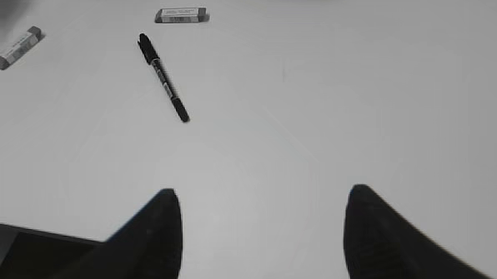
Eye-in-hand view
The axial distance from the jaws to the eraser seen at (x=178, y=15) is 40.9 centimeters.
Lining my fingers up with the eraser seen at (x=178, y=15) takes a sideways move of 9.5 centimeters left.
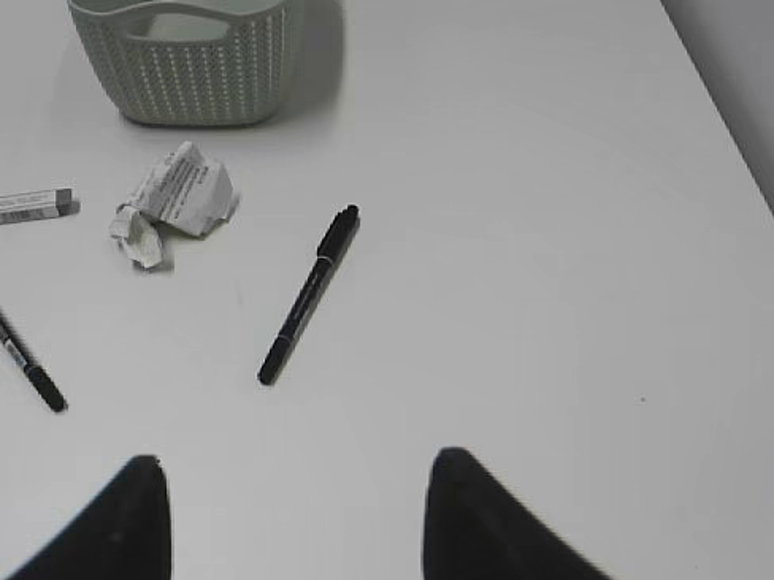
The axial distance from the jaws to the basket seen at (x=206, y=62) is 41.6 centimeters.
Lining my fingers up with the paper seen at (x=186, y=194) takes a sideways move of 6.1 centimeters left.
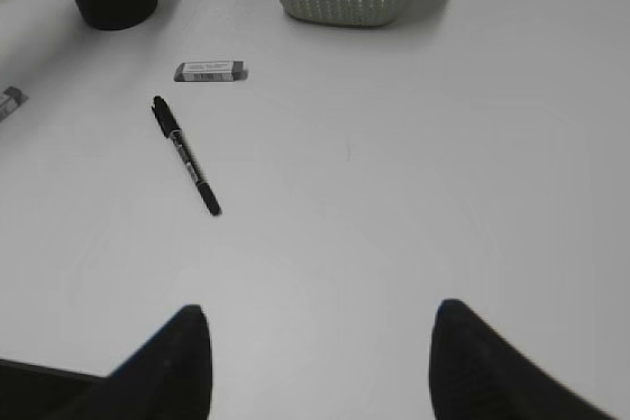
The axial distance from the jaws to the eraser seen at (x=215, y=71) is 40.9 centimeters.
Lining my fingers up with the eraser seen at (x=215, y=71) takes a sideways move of 8.8 centimeters left.
